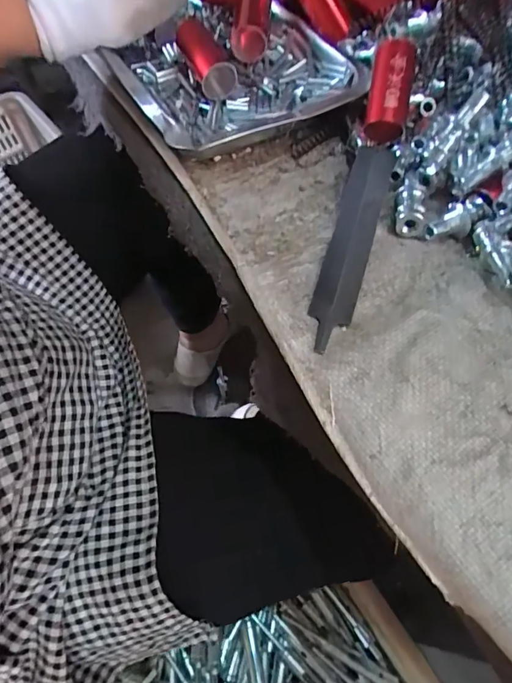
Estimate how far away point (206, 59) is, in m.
0.356
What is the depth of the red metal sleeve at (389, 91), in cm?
32.2
